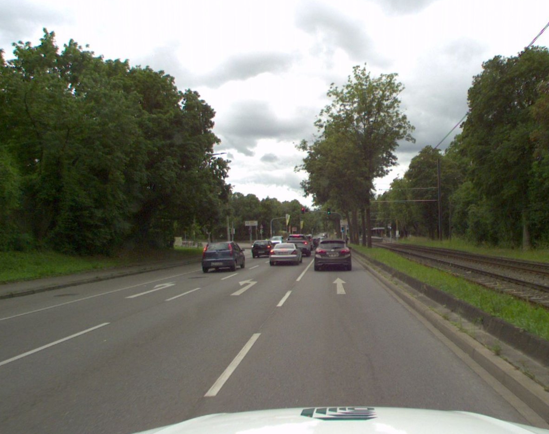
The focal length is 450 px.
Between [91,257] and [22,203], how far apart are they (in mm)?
5073

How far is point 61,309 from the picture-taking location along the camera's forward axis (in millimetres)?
11737

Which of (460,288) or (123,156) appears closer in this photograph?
(460,288)

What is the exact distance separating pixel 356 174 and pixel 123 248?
19.9m

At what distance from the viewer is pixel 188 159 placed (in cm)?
3736

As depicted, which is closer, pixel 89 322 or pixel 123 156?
pixel 89 322

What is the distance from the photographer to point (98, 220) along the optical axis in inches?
1092

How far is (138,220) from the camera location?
37.5 metres

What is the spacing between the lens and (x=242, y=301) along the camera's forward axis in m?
11.3

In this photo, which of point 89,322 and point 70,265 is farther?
point 70,265

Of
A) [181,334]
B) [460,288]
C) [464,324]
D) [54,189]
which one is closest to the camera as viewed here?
[464,324]

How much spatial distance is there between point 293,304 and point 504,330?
5.71 meters

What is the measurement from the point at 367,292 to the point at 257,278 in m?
6.67

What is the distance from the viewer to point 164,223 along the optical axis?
47.4 metres

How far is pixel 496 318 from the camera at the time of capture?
233 inches

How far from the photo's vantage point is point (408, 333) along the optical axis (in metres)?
6.89

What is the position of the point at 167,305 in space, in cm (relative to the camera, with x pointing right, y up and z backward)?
(-245, -209, -1108)

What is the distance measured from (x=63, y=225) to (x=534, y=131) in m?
28.8

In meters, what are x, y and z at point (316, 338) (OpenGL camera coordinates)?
(0.70, -1.87, -6.91)

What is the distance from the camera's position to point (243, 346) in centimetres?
668

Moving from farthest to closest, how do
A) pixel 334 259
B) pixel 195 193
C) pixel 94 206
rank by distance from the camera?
pixel 195 193 → pixel 94 206 → pixel 334 259

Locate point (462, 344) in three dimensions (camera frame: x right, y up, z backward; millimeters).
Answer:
(2619, -1736, -5861)

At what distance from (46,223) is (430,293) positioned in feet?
72.3
